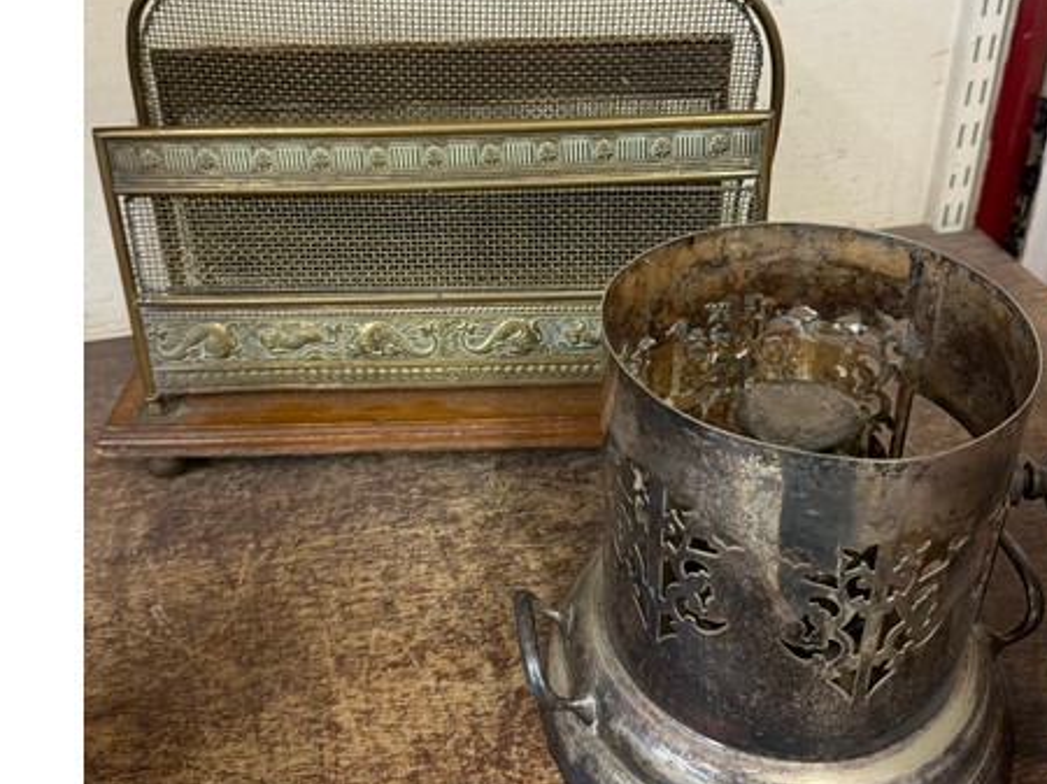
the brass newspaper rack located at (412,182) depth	24 inches
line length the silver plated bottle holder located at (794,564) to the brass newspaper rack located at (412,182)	9 inches
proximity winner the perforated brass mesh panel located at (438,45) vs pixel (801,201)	the perforated brass mesh panel located at (438,45)
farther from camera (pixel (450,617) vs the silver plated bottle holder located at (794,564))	pixel (450,617)
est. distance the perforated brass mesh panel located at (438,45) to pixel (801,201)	10 inches
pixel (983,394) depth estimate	21 inches
